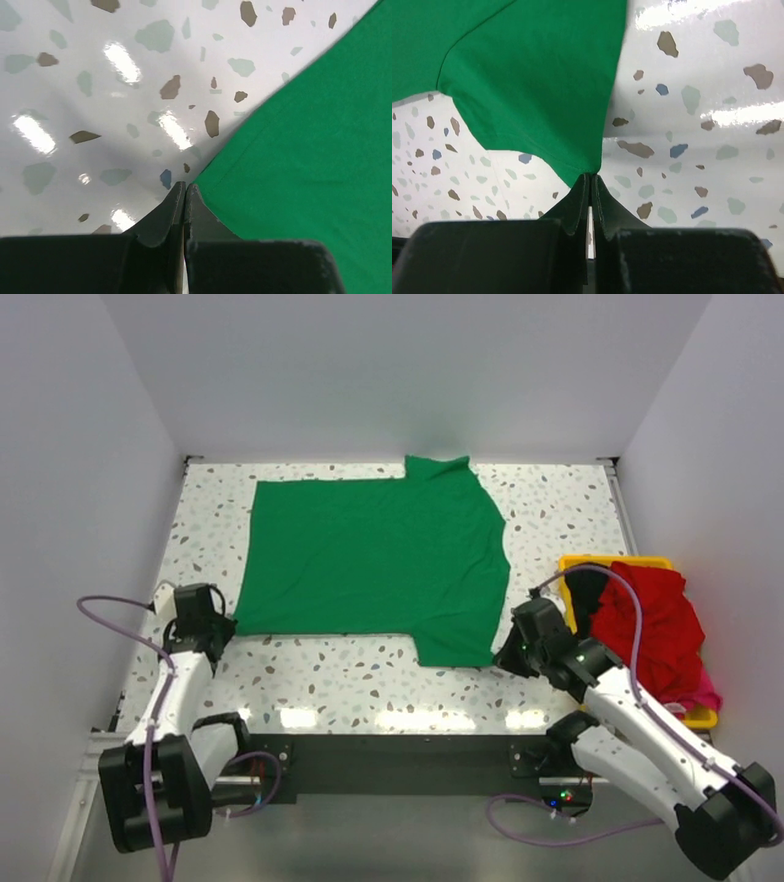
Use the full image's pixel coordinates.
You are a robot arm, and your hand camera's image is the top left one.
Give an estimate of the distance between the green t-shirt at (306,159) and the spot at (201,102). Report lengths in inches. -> 5.0 inches.
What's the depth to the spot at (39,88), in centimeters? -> 14.6 centimeters.
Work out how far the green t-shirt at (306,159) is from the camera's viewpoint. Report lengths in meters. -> 0.239 meters.
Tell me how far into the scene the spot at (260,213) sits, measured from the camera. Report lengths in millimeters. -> 231 millimeters.
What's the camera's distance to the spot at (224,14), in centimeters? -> 18.1 centimeters.
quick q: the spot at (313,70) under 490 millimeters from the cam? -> Yes.
